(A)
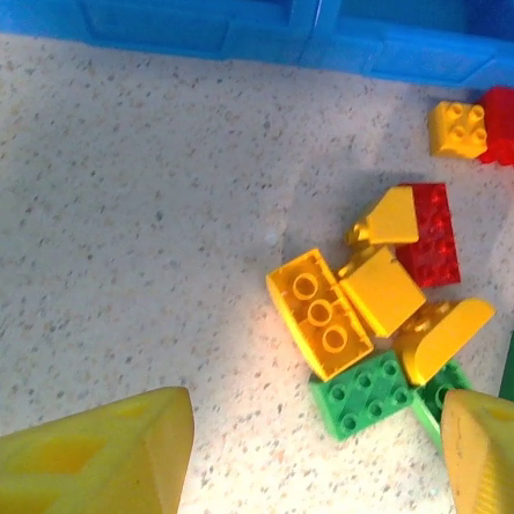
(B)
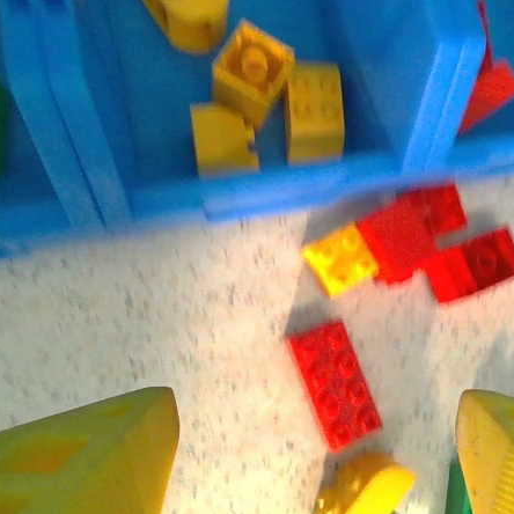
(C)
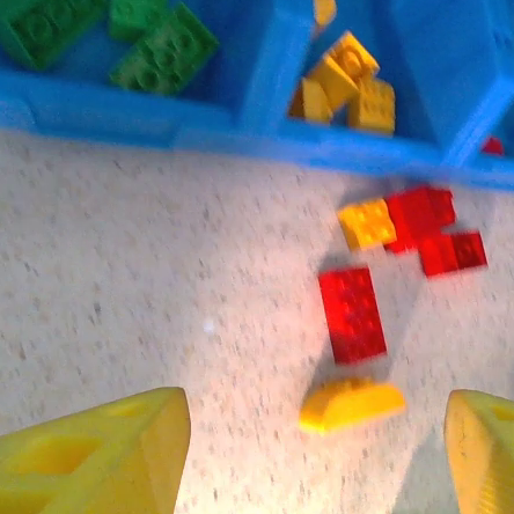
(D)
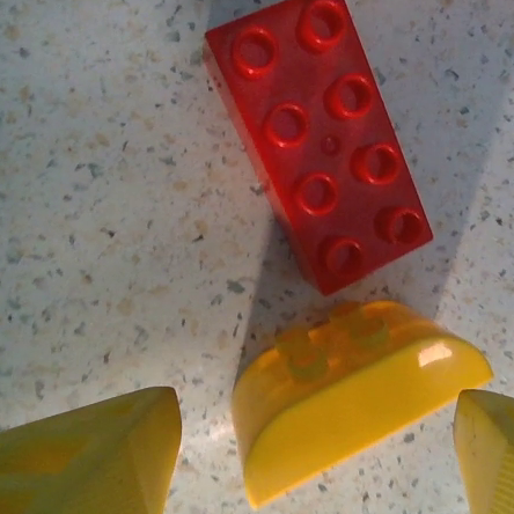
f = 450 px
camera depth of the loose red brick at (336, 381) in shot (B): 23.9 cm
